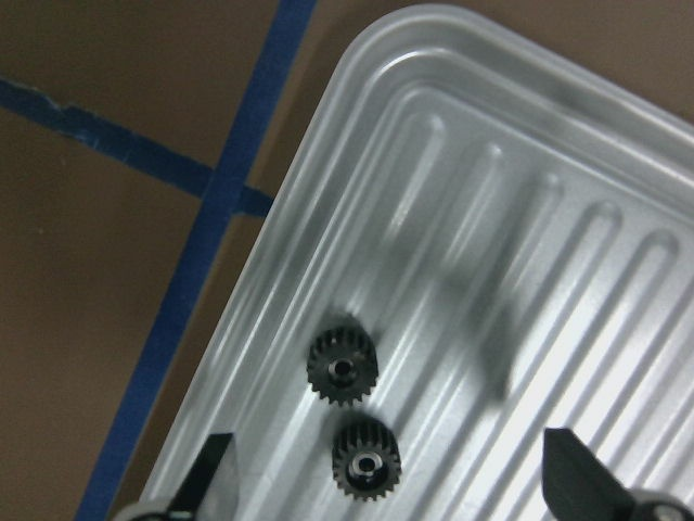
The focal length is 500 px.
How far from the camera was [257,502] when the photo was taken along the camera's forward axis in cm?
16.7

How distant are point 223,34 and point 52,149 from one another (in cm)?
6.2

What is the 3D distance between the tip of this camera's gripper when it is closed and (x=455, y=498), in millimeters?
32

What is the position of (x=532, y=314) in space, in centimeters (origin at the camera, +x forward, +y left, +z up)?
(15.5, -5.6, -1.8)

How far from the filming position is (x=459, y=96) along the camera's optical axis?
14.5cm

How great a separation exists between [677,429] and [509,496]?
0.192ft

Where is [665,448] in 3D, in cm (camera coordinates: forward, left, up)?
(16.3, -10.2, -6.3)

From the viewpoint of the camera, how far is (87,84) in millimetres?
146

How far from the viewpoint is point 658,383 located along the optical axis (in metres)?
0.159

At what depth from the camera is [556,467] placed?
136 millimetres

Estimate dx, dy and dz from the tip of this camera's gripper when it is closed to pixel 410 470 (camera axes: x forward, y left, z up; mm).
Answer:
(5, -8, -10)

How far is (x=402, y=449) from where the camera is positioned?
6.44 inches

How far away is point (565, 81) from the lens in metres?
0.143

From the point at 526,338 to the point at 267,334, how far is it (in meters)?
0.081

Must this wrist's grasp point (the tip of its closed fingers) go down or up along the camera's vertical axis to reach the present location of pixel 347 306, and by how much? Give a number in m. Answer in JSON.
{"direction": "up", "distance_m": 0.045}

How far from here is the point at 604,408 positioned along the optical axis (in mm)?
160

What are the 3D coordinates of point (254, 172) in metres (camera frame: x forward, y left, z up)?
(0.150, 0.030, 0.025)

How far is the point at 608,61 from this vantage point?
144 millimetres

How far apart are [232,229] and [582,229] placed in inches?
4.17

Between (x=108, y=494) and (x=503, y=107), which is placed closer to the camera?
(x=503, y=107)

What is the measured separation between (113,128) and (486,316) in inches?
4.96

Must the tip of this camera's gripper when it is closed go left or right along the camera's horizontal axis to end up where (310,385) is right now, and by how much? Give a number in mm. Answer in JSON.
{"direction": "left", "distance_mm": 24}

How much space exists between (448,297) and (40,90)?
0.136m
